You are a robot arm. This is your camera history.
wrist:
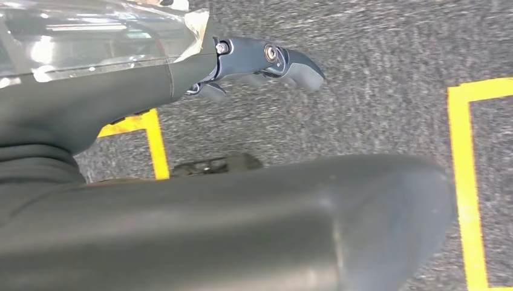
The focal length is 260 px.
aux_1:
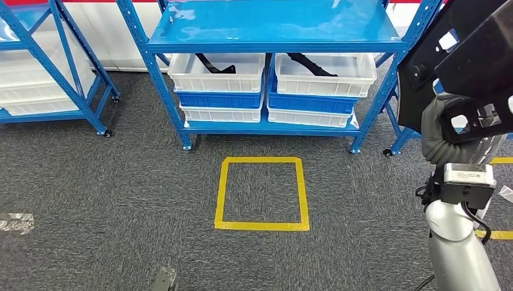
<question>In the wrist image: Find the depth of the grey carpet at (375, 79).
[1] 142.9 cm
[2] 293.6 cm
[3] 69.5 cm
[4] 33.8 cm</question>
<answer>[4] 33.8 cm</answer>
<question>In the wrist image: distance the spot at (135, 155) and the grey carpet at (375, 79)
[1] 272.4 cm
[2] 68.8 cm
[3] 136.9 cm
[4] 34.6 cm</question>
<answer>[4] 34.6 cm</answer>
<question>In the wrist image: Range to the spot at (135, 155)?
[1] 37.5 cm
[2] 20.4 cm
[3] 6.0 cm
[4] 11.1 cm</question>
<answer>[1] 37.5 cm</answer>
